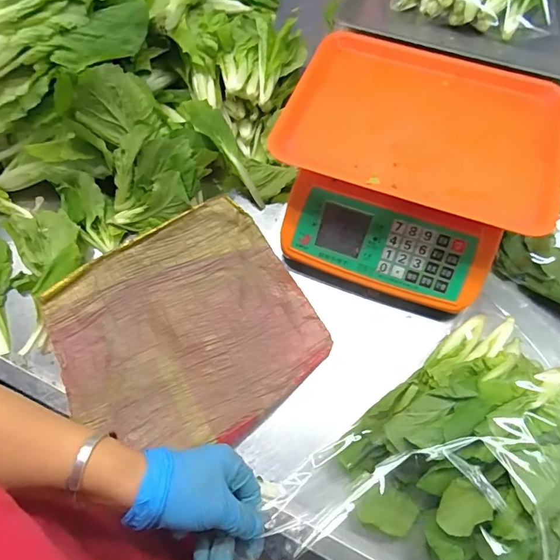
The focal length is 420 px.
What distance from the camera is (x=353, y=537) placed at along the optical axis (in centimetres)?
38.3

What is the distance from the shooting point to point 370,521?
370 mm

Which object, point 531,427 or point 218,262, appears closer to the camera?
point 531,427

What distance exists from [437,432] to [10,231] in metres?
0.537

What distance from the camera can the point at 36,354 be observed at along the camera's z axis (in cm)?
47.3

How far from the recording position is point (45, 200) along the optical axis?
57.5cm

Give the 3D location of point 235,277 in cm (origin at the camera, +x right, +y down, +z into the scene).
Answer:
(-5.5, -0.3, 51.6)

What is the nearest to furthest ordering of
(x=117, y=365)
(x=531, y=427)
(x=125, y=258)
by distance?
(x=531, y=427) < (x=117, y=365) < (x=125, y=258)

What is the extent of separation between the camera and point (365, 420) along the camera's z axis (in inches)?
15.52

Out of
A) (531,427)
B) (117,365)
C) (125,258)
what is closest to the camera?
(531,427)

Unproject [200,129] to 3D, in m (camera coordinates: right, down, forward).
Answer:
(-0.102, -0.194, 0.549)

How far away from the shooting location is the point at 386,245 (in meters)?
0.467

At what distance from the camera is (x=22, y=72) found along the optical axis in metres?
0.503

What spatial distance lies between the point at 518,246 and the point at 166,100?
0.500 meters

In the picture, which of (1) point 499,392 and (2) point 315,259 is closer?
(1) point 499,392

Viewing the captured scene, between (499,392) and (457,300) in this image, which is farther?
(457,300)

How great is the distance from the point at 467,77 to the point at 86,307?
1.750 feet

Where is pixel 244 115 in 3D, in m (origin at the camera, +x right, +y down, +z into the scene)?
(-0.049, -0.226, 0.585)

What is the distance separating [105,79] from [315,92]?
0.812 feet

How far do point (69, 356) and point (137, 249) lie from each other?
0.144m

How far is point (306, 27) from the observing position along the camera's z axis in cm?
79.2

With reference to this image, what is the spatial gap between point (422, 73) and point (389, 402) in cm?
39.4

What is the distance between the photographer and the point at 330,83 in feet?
1.647
